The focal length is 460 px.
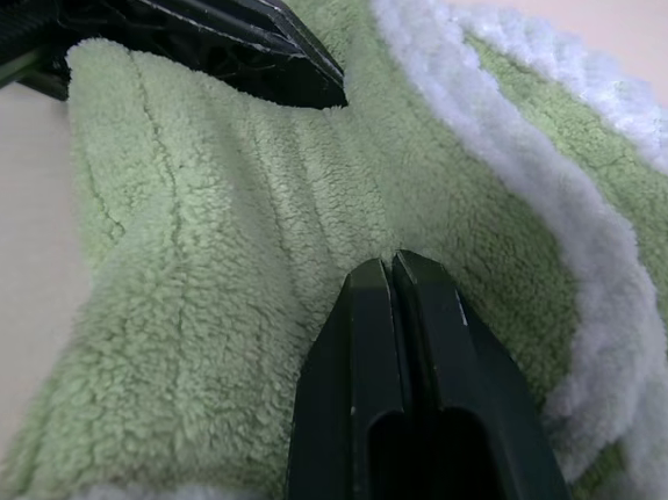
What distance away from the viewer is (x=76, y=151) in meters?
0.088

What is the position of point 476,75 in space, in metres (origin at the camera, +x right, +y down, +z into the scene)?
(0.030, -0.037, 0.096)

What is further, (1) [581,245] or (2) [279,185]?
(2) [279,185]

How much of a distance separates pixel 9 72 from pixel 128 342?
0.260 ft

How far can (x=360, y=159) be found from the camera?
105 mm

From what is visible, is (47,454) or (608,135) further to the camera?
(608,135)

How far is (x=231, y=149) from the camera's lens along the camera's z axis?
9.6 centimetres

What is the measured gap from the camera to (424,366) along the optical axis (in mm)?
61

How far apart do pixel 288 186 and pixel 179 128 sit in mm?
25

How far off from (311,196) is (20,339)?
0.217 ft

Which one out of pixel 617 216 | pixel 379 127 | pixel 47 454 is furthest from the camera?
pixel 379 127

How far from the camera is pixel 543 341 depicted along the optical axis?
0.228ft

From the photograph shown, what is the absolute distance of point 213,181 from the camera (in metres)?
0.084

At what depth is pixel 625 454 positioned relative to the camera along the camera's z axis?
0.198 feet

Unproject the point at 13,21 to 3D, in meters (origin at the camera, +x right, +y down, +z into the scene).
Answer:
(-0.069, -0.049, 0.099)

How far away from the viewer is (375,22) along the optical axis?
0.379ft

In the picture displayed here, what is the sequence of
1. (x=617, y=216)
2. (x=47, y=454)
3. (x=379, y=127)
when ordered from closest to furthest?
1. (x=47, y=454)
2. (x=617, y=216)
3. (x=379, y=127)

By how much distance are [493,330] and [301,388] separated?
35mm

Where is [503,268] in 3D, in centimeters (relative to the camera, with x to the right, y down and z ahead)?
(2.9, 0.3, 7.7)

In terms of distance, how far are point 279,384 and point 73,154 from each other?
0.197 feet

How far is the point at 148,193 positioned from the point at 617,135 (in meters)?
0.086

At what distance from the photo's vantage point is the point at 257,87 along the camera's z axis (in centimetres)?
11.4
